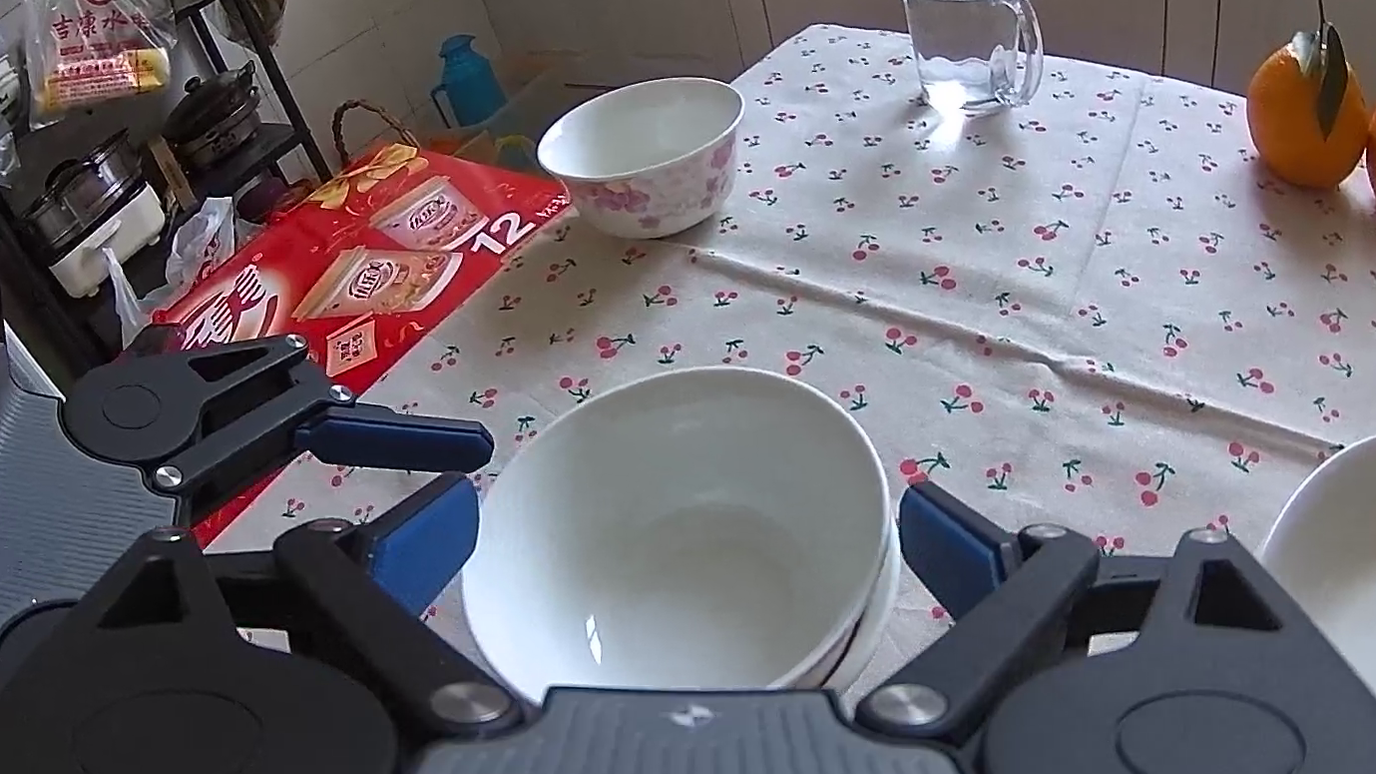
the bowl seen at <642, 191> measured width:
0.09 meters
the red carton z-depth:
0.52 meters
